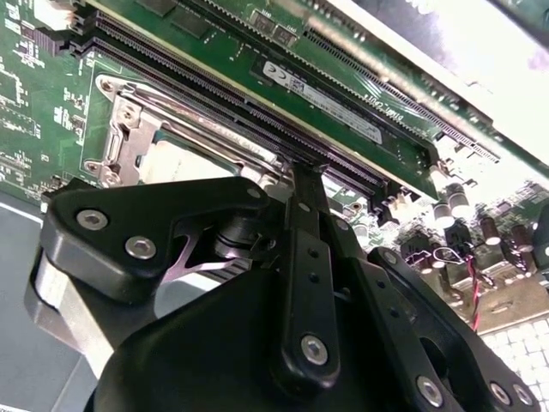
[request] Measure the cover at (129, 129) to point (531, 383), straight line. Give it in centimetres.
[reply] 20.9 centimetres
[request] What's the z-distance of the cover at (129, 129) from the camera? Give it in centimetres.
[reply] 15.4 centimetres
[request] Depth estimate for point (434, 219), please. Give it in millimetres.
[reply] 168 millimetres
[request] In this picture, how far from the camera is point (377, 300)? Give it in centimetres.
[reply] 8.3 centimetres
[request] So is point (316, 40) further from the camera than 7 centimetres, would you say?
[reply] Yes
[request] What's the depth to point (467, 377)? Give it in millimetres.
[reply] 82 millimetres
